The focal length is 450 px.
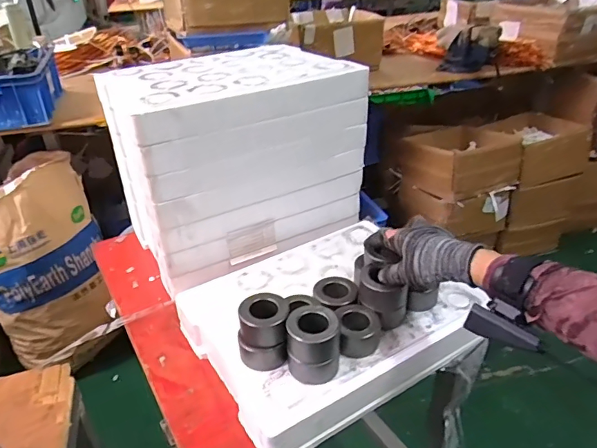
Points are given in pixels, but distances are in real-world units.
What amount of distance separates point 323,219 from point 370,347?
0.994 feet

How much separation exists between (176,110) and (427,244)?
363 millimetres

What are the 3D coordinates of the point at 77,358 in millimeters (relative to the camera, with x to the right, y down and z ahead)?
(-715, 434, 1397)

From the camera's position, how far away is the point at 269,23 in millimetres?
1235

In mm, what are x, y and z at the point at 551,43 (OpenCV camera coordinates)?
(838, -600, 1576)

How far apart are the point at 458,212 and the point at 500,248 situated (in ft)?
1.207

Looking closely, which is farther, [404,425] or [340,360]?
[404,425]

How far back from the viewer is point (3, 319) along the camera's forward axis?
1287mm

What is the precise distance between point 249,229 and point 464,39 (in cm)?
119.2

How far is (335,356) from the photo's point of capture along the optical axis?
52.8 cm

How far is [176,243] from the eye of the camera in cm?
68.5

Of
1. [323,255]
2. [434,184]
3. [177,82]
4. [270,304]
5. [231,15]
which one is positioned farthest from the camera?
[434,184]

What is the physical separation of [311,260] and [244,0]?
0.808 metres

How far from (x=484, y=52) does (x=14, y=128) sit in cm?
145.8

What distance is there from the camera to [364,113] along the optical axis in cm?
75.7

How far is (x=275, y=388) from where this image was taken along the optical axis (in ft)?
1.710

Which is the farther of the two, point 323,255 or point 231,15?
point 231,15

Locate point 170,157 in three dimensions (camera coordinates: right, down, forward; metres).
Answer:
(-0.179, -0.092, 0.619)

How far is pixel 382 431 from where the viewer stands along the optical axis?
103.4 centimetres

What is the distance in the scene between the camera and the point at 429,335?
592 mm

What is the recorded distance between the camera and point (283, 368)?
21.48 inches

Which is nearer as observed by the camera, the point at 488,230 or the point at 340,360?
the point at 340,360

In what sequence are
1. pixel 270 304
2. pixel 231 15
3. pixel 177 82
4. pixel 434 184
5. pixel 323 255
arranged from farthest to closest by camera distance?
1. pixel 434 184
2. pixel 231 15
3. pixel 323 255
4. pixel 177 82
5. pixel 270 304
